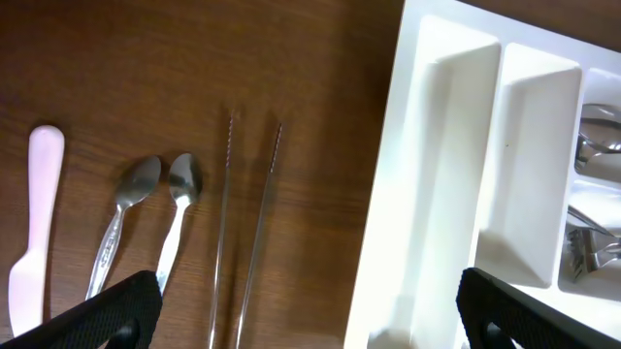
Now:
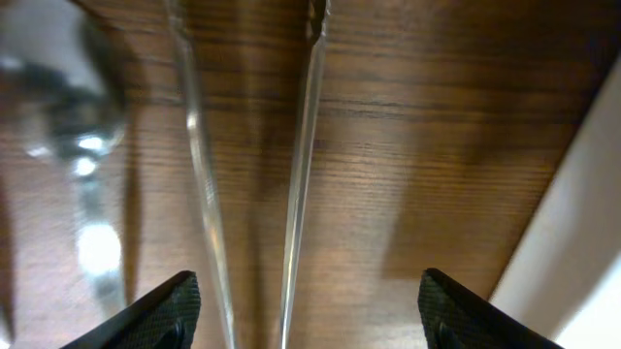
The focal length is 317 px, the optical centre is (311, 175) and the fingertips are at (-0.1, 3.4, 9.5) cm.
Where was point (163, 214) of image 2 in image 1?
[197, 239]
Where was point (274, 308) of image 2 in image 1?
[238, 307]
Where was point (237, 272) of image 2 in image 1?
[223, 278]
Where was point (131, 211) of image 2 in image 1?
[185, 236]
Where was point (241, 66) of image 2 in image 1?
[242, 181]
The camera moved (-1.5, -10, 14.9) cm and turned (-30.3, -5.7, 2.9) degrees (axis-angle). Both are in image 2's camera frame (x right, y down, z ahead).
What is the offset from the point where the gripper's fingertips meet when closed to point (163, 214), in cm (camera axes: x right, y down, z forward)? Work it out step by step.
Match in image 1: (197, 239)
Lens distortion: small
Corrected for the turn = (197, 239) rotated by (30.3, 5.7, -2.9) degrees = (228, 72)
Parallax in y = 72 - 214 = -142 px
Pixels from centre = 72 - 175 = -103 px
Depth = (focal length * move down - pixels from centre * move ahead) / parallax = (317 * (-10) - (-103) * 14.9) / (-142) = (-3170 - (-1534.7)) / (-142) = -1635.3 / (-142) = 11.5 cm
Right of the camera = (x - centre x) * depth / focal length = (163 - 311) * 11.5 / 317 = -5.4 cm
Down from the camera = (y - centre y) * depth / focal length = (214 - 175) * 11.5 / 317 = 1.4 cm
From the fingertips = (right, down, depth) - fingertips = (-5.4, 1.4, 11.5) - (-0.1, 3.4, 9.5) = (-5.3, -2.0, 2.0) cm
Would the fingertips close on that exact spot? no
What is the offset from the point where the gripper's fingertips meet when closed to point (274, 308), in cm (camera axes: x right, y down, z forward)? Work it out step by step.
Match in image 1: (238, 307)
Lens distortion: small
Corrected for the turn = (238, 307) rotated by (30.3, 5.7, -2.9) degrees = (277, 134)
Parallax in y = 134 - 308 = -174 px
Pixels from centre = 134 - 175 = -41 px
Depth = (focal length * move down - pixels from centre * move ahead) / parallax = (317 * (-10) - (-41) * 14.9) / (-174) = (-3170 - (-610.9)) / (-174) = -2559.1 / (-174) = 14.7 cm
Right of the camera ~ -1.8 cm
Down from the camera ~ 6.3 cm
From the fingertips = (right, down, depth) - fingertips = (-1.8, 6.3, 14.7) - (-0.1, 3.4, 9.5) = (-1.7, 2.9, 5.2) cm
Would the fingertips close on that exact spot? no
